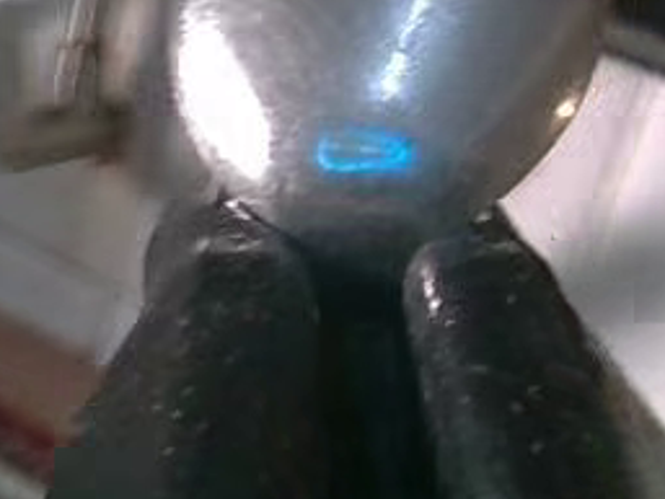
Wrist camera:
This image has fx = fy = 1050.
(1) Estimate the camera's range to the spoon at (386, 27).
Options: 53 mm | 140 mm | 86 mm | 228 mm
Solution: 86 mm
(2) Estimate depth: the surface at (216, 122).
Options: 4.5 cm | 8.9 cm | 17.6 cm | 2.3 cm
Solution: 8.9 cm
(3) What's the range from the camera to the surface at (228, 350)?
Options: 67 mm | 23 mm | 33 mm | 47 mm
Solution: 67 mm
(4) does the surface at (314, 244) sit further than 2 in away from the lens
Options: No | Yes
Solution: Yes
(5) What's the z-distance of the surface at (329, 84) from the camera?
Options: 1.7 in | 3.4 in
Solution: 3.4 in
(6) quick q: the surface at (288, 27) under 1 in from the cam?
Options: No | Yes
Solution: No
